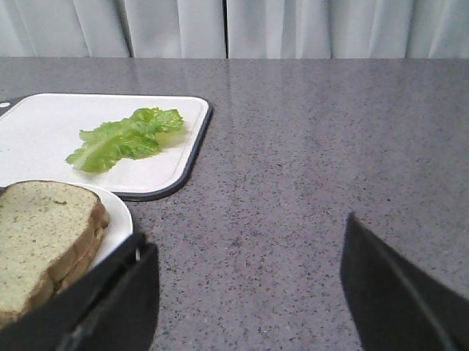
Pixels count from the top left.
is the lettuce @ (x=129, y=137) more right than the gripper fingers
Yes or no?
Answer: no
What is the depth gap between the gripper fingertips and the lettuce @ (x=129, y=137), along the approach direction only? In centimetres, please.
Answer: Approximately 37.2 centimetres.
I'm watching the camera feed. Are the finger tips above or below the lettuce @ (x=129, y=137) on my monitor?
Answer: In the frame, the finger tips are below the lettuce @ (x=129, y=137).
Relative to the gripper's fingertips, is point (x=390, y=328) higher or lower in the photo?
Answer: Point (x=390, y=328) is lower in the photo.
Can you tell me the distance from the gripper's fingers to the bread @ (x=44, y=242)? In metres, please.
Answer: Around 0.265 metres to the bread @ (x=44, y=242).
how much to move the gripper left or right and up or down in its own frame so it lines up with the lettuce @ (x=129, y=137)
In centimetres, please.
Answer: The gripper should go 14.5 centimetres left and 8.8 centimetres down.
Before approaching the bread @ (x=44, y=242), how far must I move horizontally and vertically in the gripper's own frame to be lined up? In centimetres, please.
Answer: In the gripper's own frame, pointing the fingers straight at the bread @ (x=44, y=242) calls for a shift of 16.3 centimetres left and 11.2 centimetres down.
